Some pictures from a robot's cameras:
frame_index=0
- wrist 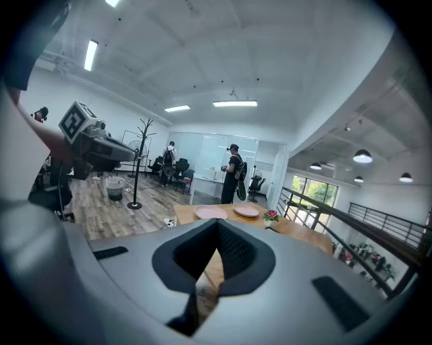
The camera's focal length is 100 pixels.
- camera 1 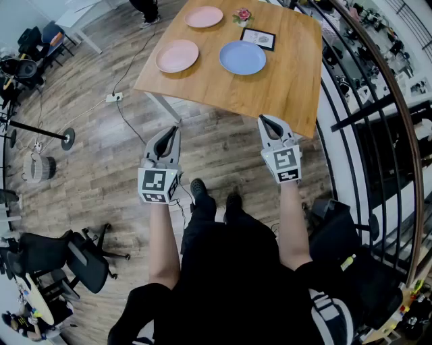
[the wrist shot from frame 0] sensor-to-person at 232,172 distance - 7 feet.
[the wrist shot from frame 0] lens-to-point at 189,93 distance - 10 feet.
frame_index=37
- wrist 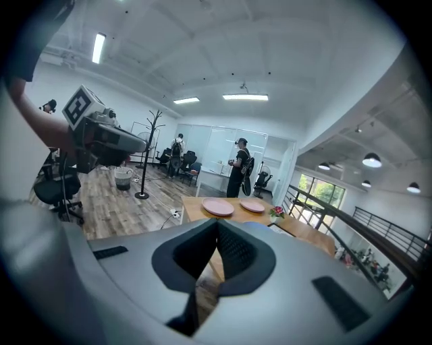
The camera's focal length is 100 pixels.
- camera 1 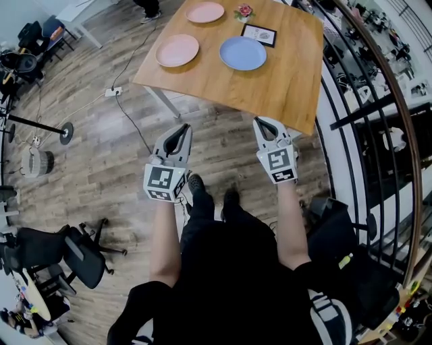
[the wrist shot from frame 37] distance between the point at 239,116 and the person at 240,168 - 8 feet.
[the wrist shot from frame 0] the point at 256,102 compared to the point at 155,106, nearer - The point at 256,102.
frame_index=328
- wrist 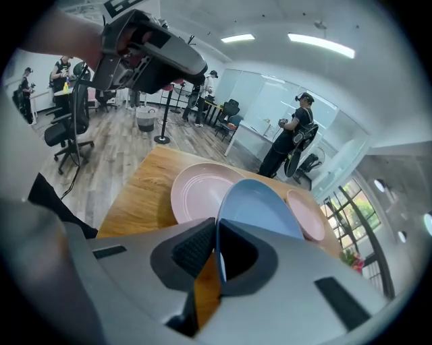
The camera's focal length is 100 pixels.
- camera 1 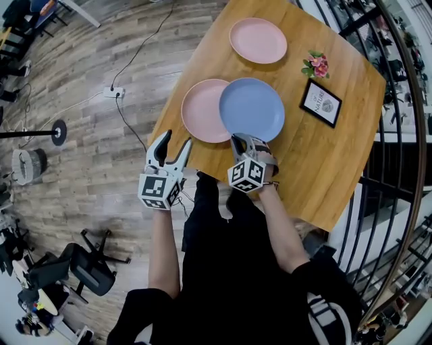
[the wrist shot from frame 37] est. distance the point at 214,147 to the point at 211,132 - 2 feet.
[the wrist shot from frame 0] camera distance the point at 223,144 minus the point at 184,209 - 10 feet.
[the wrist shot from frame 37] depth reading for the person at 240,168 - 7 feet.
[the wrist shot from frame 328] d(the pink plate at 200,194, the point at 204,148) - 6 feet.
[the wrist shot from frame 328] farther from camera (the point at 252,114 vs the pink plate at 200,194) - The point at 252,114.
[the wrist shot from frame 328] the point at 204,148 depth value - 7 feet.
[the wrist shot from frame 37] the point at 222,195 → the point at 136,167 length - 11 feet.
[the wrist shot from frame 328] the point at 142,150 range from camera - 4 feet.
